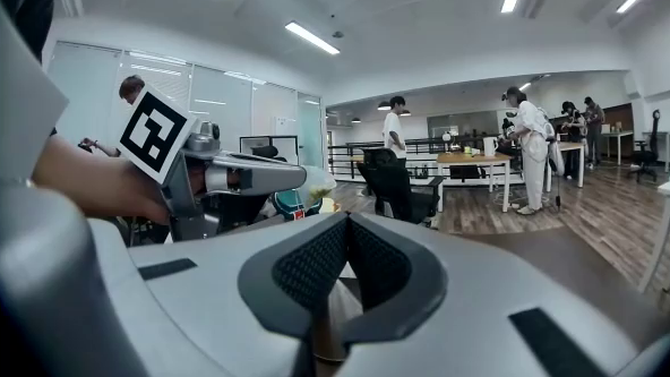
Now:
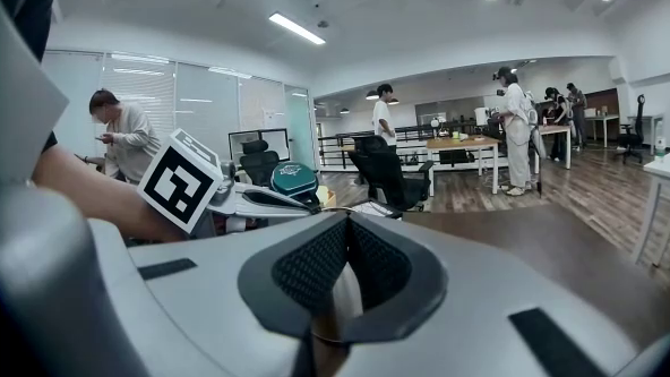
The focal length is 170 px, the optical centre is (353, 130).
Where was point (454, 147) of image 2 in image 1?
[465, 163]
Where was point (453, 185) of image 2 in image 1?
[462, 201]
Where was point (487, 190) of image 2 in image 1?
[497, 208]
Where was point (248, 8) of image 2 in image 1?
[265, 16]
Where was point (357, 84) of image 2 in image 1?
[369, 94]
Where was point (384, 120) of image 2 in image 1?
[394, 132]
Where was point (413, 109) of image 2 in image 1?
[425, 121]
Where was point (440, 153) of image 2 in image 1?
[451, 168]
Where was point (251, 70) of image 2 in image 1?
[266, 76]
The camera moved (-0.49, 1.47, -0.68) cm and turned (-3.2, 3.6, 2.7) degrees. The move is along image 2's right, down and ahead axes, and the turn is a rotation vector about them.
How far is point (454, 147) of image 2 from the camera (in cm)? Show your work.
Match in image 1: (465, 163)
Lens distortion: too large to triangulate
Depth ≈ 214.0 cm
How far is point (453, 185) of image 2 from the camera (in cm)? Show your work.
Match in image 1: (462, 201)
Lens distortion: too large to triangulate
Depth ≈ 254.4 cm
